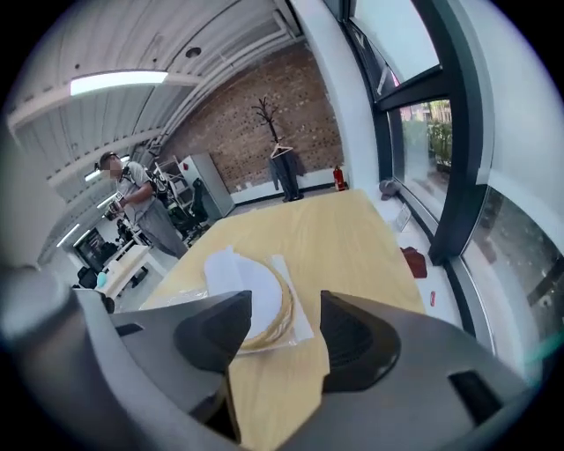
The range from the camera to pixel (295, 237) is 0.29 m.
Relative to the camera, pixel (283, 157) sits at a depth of 2.02 m.
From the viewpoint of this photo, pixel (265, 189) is 2.75 m away.
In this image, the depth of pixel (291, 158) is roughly 2.07 m.
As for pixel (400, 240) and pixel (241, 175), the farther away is pixel (241, 175).
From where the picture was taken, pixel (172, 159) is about 2.84 m away.
